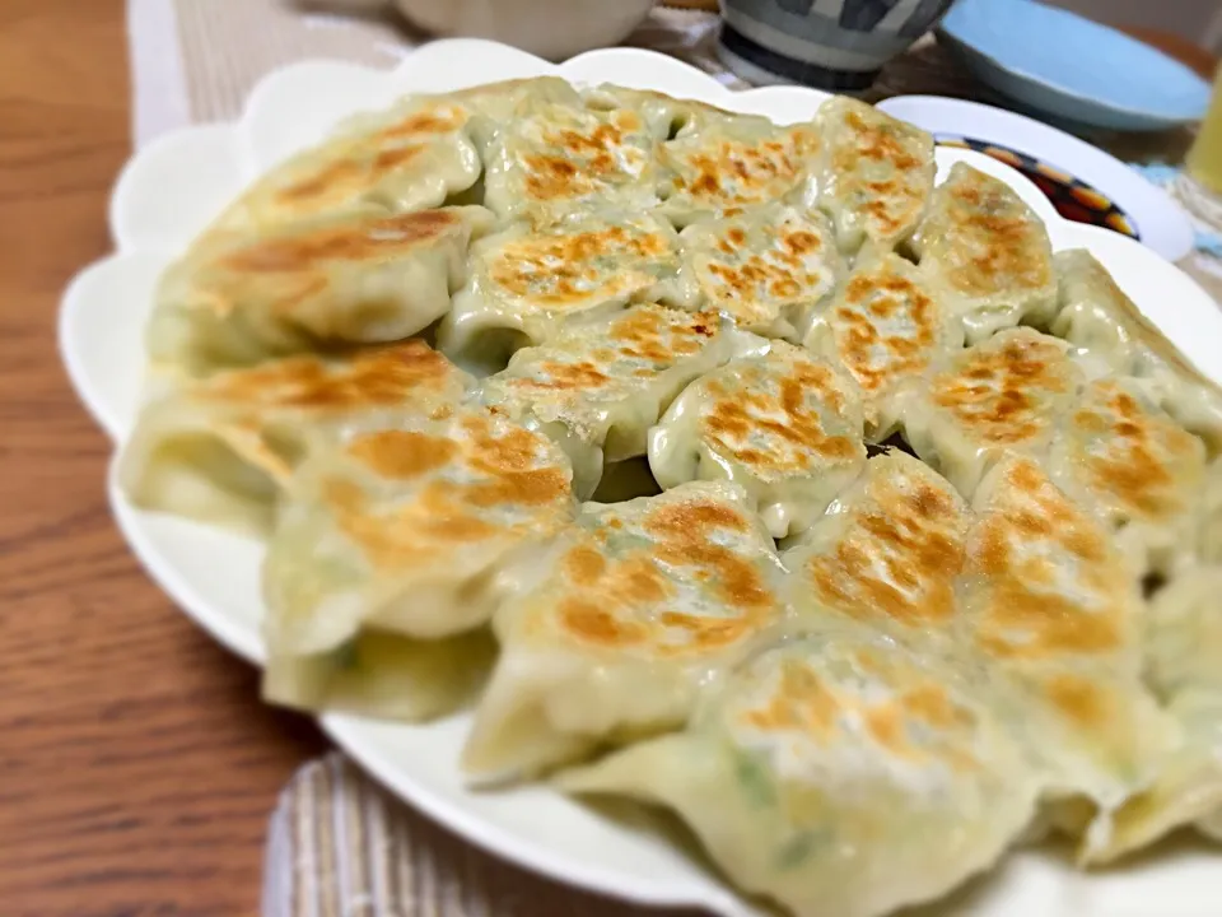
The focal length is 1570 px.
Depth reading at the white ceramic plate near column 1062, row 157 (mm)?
Around 552 millimetres.
